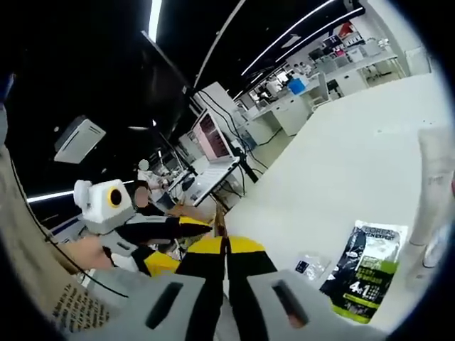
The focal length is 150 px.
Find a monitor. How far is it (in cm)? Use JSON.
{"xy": [209, 136], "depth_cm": 69.7}
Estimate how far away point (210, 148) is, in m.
0.761
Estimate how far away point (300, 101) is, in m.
2.211
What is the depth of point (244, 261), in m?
0.072
